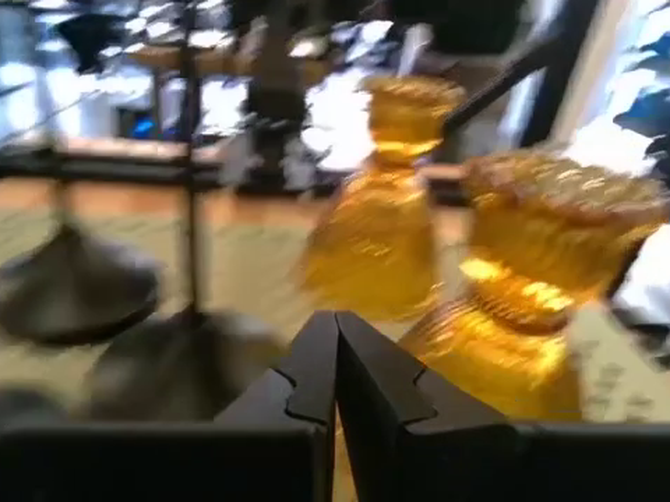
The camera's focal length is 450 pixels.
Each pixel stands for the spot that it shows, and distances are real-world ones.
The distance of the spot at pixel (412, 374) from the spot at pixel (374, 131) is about 0.141 m.
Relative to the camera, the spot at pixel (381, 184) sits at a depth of 0.207 m.
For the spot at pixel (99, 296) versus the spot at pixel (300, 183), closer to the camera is the spot at pixel (99, 296).
